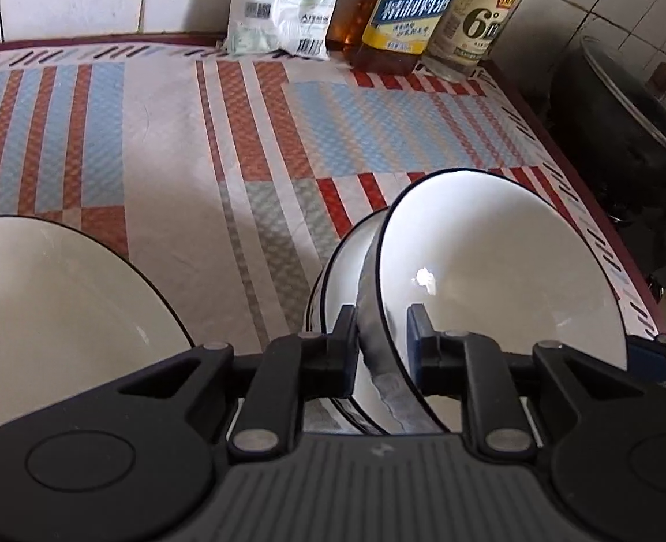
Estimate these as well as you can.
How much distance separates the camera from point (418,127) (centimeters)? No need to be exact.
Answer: 39 cm
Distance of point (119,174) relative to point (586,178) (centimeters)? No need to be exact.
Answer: 52 cm
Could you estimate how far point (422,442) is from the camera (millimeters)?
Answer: 63 mm
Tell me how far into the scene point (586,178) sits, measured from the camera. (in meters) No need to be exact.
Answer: 0.48 m
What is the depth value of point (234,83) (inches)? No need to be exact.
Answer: 13 in
